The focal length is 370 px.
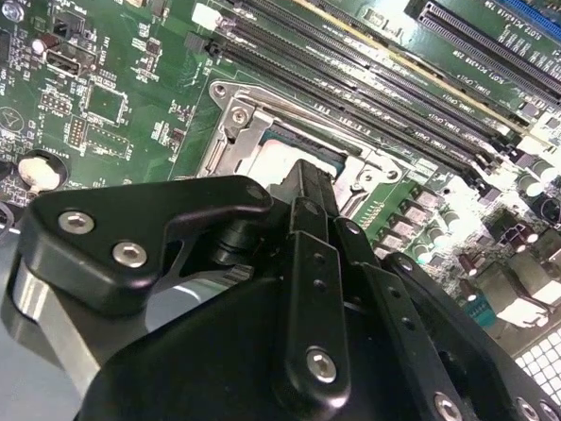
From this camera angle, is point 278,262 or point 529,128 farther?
point 529,128

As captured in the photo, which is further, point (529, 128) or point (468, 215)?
point (468, 215)

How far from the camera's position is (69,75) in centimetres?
16.7

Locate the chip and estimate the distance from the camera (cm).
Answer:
(302, 147), 17.8 cm

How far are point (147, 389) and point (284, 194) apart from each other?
0.093 meters

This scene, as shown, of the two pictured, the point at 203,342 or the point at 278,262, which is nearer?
the point at 203,342

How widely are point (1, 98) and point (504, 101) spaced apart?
0.236 metres

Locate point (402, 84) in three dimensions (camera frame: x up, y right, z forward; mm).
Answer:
(56, 55, 165)

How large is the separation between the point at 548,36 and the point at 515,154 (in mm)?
50

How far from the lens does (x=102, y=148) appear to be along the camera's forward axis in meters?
0.187

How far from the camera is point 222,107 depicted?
17.2 cm

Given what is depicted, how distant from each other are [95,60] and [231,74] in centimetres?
6.0

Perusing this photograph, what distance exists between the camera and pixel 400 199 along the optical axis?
7.95 inches

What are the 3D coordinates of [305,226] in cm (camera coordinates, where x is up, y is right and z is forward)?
(-0.5, 0.7, 11.0)

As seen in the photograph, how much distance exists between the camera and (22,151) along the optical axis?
0.188m

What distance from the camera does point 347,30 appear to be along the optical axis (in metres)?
0.153

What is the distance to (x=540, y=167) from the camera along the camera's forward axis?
18.4cm

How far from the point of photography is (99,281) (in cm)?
6.6
